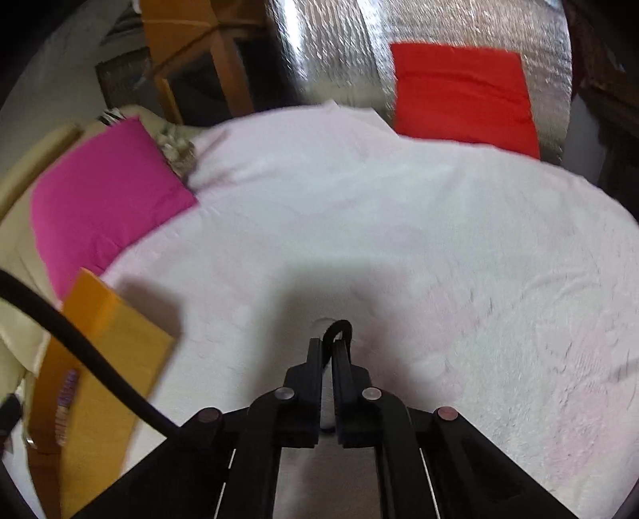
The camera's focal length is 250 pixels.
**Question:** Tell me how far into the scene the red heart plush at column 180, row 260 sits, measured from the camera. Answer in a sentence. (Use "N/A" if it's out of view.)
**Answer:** N/A

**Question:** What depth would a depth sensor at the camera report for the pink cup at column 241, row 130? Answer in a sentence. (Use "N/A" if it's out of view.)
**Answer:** N/A

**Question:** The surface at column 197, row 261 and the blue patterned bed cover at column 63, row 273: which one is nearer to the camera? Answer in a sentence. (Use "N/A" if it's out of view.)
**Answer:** N/A

**Question:** Of the surface at column 459, row 165 and the surface at column 337, row 133, is the latter farther from the camera? Reply YES or NO.
**Answer:** YES

**Question:** At which pixel can you see the bed cover, and how far away, in cm? (Use "N/A" if it's out of view.)
**Answer:** column 399, row 224, 22.6 centimetres

**Question:** How far back from the lens is the surface at column 427, row 371? Tell me briefly.
**Answer:** About 13.2 centimetres from the camera.

